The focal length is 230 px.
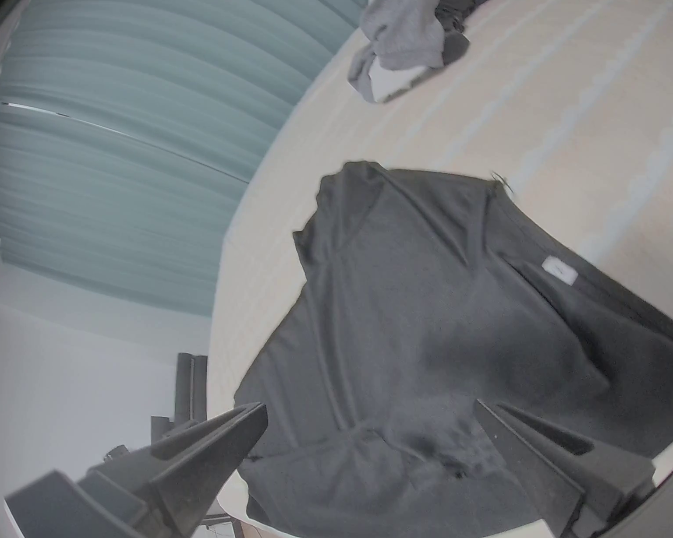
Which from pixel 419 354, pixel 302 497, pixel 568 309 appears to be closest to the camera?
pixel 568 309

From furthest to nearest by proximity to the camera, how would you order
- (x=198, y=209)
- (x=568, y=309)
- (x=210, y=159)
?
(x=198, y=209)
(x=210, y=159)
(x=568, y=309)

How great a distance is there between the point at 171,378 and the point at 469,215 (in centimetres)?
248.1

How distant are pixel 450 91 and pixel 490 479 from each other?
0.370 metres

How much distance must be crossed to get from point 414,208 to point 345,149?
23.3 centimetres

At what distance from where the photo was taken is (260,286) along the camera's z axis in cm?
52.8

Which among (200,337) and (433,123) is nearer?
(433,123)

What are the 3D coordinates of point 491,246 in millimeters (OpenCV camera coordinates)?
(110, -18, 141)

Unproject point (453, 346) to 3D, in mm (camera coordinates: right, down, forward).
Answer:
(80, 53, 138)

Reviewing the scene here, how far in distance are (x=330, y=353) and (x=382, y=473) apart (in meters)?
0.132

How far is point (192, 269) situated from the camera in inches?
80.55

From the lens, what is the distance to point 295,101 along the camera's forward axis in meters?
1.264

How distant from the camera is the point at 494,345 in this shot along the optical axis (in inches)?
4.49

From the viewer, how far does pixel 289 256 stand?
42.6 cm

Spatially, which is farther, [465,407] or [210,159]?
[210,159]

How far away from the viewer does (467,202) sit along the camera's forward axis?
0.163 m

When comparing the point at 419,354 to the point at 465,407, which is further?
the point at 419,354

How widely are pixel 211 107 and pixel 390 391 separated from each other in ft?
5.558

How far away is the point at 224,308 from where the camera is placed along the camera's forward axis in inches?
34.69

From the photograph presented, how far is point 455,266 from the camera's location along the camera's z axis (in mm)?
158

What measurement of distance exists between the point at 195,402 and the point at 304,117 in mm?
2189

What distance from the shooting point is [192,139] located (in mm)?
1272

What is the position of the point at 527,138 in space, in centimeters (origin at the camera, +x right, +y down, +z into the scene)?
(15.1, -11.3, 13.5)
